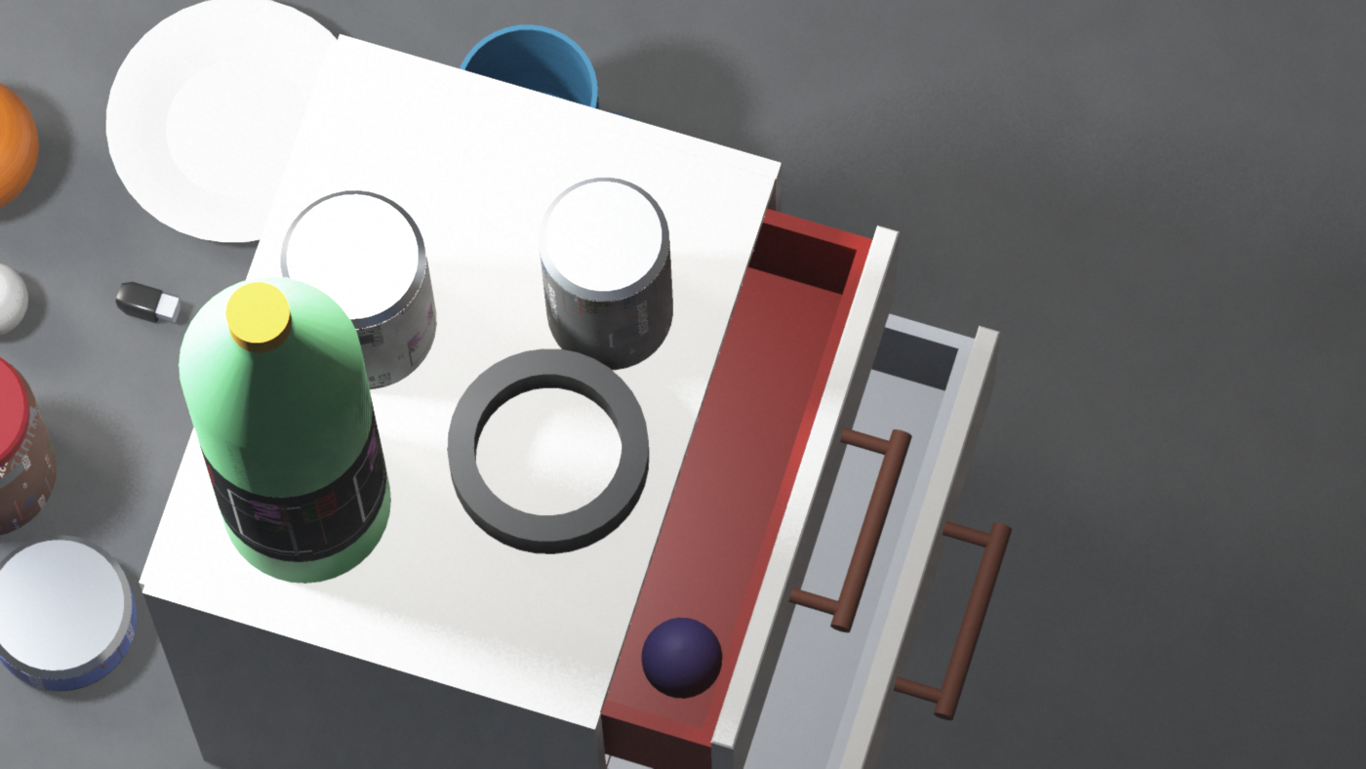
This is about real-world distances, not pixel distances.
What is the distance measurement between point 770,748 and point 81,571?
16.62 inches

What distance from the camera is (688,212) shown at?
3204 mm

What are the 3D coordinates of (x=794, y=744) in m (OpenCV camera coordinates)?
(0.061, 0.197, 3.350)

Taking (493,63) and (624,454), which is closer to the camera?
(624,454)

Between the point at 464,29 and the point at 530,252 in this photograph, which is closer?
the point at 530,252

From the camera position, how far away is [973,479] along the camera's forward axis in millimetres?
3527

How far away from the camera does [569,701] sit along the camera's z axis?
312.5 centimetres

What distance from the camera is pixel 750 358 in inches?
129.78

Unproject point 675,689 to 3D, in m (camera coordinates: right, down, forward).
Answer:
(-0.004, 0.160, 3.210)

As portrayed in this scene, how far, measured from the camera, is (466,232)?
320.2 centimetres

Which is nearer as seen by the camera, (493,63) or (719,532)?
(719,532)

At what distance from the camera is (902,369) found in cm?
339.7

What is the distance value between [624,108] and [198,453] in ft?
1.71

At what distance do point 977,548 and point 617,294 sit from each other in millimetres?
513

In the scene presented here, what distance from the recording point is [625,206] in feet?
10.09

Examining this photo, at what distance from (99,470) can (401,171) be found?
408mm

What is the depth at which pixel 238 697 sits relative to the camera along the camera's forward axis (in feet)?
10.84
